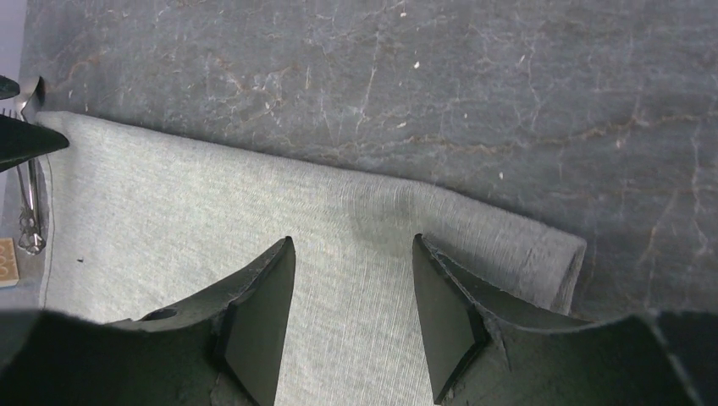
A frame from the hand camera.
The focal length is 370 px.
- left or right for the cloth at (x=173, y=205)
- left
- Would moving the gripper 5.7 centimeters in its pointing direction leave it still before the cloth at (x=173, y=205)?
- yes
